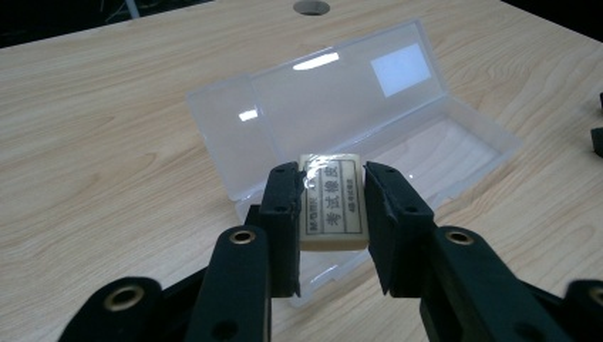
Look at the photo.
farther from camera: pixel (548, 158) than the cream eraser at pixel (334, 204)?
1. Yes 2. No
1
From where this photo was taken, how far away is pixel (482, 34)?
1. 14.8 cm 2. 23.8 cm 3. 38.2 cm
3
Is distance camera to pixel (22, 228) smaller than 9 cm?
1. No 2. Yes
1
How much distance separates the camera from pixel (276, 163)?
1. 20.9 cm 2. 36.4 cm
1
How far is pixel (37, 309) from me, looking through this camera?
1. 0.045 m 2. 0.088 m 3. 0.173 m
3
